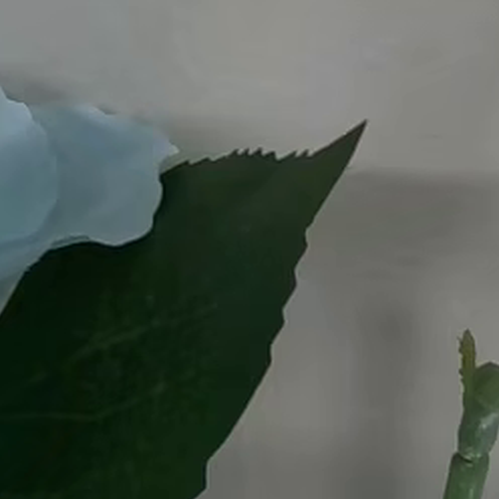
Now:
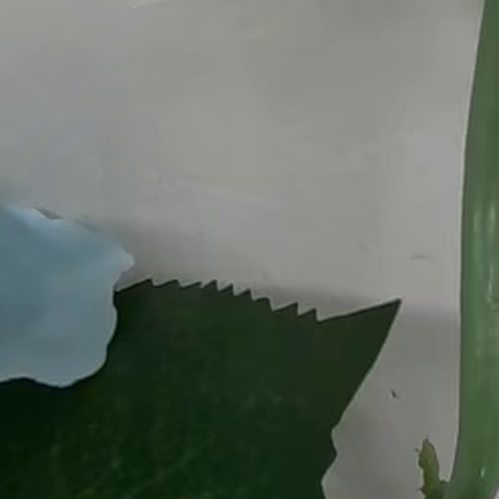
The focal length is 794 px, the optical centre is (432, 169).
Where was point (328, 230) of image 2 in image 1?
[346, 111]
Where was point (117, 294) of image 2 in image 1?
[163, 175]
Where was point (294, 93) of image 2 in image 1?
out of view
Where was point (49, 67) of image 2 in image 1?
out of view
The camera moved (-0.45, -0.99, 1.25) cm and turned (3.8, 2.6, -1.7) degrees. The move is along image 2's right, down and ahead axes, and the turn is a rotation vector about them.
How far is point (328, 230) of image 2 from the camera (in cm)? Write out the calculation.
In image 1: (346, 111)
Lens distortion: small
Without the rotation = (346, 111) rotated by (-3.8, -2.6, 1.7) degrees = (311, 161)
Parallax in y = 161 - 230 = -69 px
Pixels from centre = 161 - 169 = -8 px
Depth = (focal length × move down - pixels from centre × move ahead) / parallax = (794 × (-0.99) - (-8) × 1.25) / (-69) = (-786.06 - (-10)) / (-69) = -776.06 / (-69) = 11.2 cm
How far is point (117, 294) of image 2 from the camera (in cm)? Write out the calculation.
In image 1: (163, 175)
Lens distortion: small
Without the rotation = (163, 175) rotated by (-3.8, -2.6, 1.7) degrees = (121, 220)
Parallax in y = 220 - 294 = -74 px
Pixels from centre = 220 - 169 = 51 px
Depth = (focal length × move down - pixels from centre × move ahead) / parallax = (794 × (-0.99) - 51 × 1.25) / (-74) = (-786.06 - 63.75) / (-74) = -849.81 / (-74) = 11.5 cm
